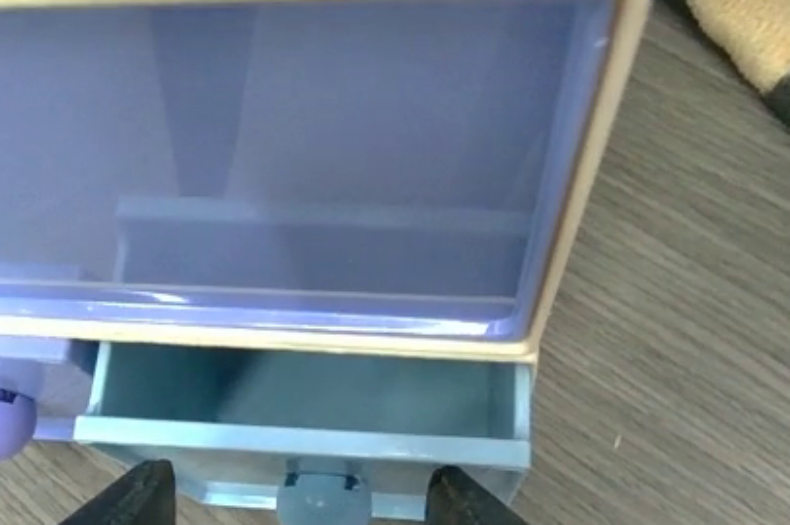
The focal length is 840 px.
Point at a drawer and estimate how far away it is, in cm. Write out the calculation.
Position in the image: (318, 438)
Endpoints: (76, 439), (531, 462)
Apparent size = sqrt((531 - 76)**2 + (462 - 439)**2) = 456 px
True size ~ 7.6 cm
Distance from the camera = focal length * true size / apparent size = 840 * 7.6 / 456 = 14.0 cm
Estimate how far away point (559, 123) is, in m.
0.079
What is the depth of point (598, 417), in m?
0.205
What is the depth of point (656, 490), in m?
0.198
